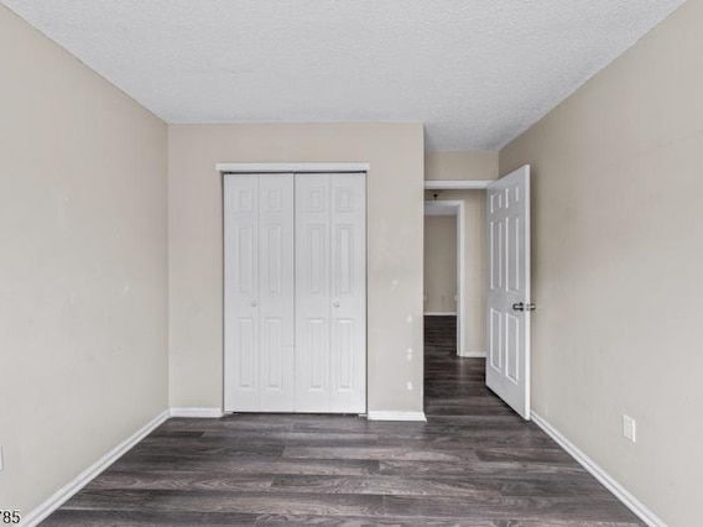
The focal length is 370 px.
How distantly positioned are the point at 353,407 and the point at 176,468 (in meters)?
1.35

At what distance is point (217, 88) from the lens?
240 centimetres

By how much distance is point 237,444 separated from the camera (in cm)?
256

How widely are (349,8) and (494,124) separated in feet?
6.03

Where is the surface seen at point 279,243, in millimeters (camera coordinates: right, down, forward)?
(-604, -170, 3054)

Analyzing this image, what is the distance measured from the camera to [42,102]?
183cm

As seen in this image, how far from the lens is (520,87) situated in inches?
94.3

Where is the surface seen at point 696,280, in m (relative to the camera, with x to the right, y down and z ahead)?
(1.46, 0.07, 1.56)

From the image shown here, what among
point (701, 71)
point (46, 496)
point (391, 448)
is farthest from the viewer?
point (391, 448)

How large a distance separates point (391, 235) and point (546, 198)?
1.22 meters

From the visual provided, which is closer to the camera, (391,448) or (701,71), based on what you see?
(701,71)

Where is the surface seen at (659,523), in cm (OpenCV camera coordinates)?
(145, 123, 174)

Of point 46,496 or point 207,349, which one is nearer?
point 46,496

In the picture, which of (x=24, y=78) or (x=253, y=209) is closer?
(x=24, y=78)

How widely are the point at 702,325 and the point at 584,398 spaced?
0.99 meters

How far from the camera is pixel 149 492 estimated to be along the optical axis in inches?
79.7

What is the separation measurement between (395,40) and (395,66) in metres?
0.25

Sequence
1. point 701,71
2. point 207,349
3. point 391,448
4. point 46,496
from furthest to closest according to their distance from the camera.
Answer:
point 207,349
point 391,448
point 46,496
point 701,71

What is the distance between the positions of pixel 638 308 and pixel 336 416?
2.23 m

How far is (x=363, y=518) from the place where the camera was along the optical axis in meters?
1.81

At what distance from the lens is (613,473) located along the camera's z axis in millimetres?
2058

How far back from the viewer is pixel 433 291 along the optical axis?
8.22 meters

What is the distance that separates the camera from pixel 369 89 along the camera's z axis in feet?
7.92
